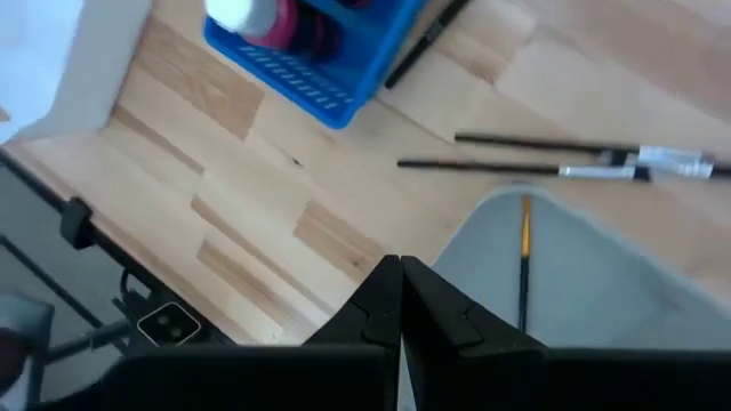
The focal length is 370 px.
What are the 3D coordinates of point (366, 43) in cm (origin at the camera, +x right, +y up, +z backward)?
(0.0, 11.3, -25.6)

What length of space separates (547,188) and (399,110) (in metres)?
0.111

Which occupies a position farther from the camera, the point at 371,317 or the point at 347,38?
the point at 347,38

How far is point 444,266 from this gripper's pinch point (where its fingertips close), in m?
0.172

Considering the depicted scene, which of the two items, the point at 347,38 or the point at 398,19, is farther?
the point at 347,38

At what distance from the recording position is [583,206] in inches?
9.19

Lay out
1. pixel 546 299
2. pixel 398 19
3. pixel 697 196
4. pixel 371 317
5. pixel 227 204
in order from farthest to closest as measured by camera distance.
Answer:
pixel 227 204 > pixel 546 299 > pixel 697 196 > pixel 398 19 > pixel 371 317

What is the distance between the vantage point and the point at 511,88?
0.232m

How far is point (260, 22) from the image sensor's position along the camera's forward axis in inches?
7.13

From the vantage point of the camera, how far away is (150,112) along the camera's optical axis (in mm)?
336

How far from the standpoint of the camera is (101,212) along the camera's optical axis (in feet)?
1.287

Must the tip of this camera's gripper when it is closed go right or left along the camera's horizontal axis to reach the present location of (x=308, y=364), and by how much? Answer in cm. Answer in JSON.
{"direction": "left", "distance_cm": 1.6}

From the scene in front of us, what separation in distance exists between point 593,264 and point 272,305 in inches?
10.25

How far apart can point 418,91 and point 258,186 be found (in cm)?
15.4

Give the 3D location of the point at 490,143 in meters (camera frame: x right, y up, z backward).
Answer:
(0.081, 0.043, -0.243)

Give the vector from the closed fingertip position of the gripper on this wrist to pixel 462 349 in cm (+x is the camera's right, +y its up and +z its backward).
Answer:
(0.4, -0.4, 5.1)

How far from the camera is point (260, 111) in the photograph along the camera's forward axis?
29.7 centimetres

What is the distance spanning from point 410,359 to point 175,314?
1.119 ft

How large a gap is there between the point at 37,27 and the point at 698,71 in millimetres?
522

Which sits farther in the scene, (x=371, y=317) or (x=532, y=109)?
(x=532, y=109)

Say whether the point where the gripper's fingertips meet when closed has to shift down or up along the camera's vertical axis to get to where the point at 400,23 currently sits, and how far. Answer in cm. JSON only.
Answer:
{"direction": "up", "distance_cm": 11.4}

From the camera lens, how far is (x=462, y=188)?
0.257 m

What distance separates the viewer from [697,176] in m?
0.210

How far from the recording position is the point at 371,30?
252 mm

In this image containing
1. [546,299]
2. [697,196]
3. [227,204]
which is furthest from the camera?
[227,204]

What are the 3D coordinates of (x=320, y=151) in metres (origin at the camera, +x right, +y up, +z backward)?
(-0.035, 0.044, -0.287)
